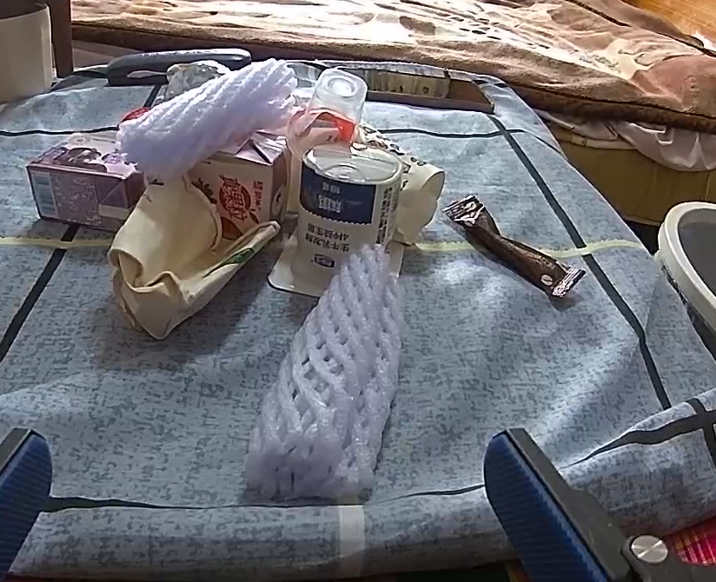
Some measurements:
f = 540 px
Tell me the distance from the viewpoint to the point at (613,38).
128.8 centimetres.
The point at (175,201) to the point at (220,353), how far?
7.5 centimetres.
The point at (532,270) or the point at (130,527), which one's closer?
The point at (130,527).
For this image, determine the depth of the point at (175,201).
23.3 centimetres.
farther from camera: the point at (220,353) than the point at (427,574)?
Yes.
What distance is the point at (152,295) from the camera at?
19.0 centimetres.
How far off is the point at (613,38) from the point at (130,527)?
161.2 centimetres.
